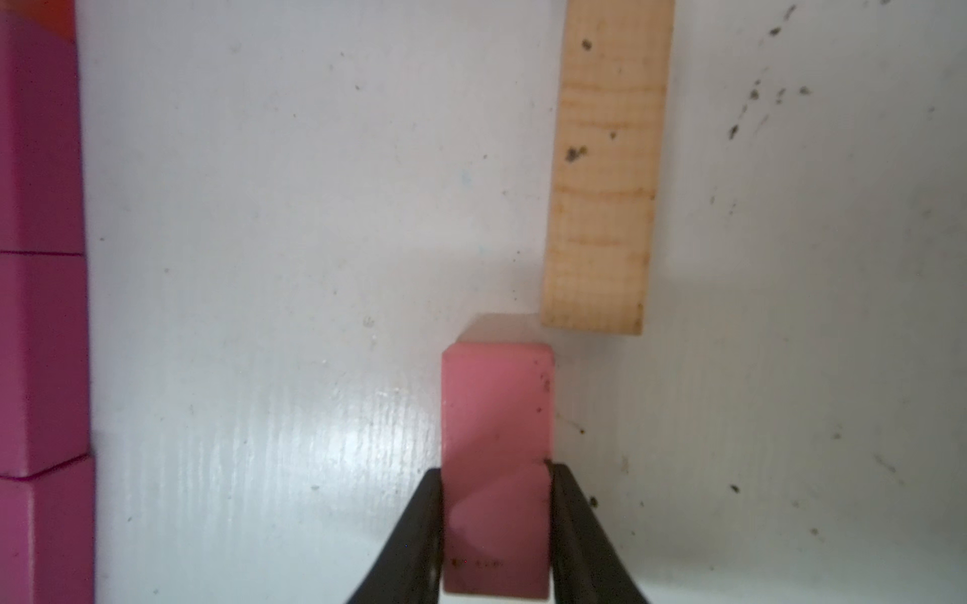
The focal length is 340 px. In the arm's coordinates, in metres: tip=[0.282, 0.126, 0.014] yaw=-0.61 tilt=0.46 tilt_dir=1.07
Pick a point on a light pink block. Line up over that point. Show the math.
Light pink block: pixel (497, 408)
Where the gripper would land: (490, 490)
Offset right in the picture ≈ 0.002 m
Offset up in the picture ≈ 0.026 m
Picture right, in the arm's axes = (cos(yaw), sin(yaw)) = (cos(-0.61), sin(-0.61)) = (0.820, -0.573)
Picture up, in the arm's axes = (-sin(yaw), cos(yaw)) = (0.573, 0.820)
Move = offset right × picture right + offset up × picture up = 0.002 × (0.820, -0.573) + 0.026 × (0.573, 0.820) = (0.017, 0.020) m
Goal = tip + move = (0.282, 0.126) + (0.017, 0.020) = (0.299, 0.146) m
Distance to move = √(0.017² + 0.020²) = 0.026 m
Lined up already (within 0.02 m)? 0.026 ≥ 0.02, so no
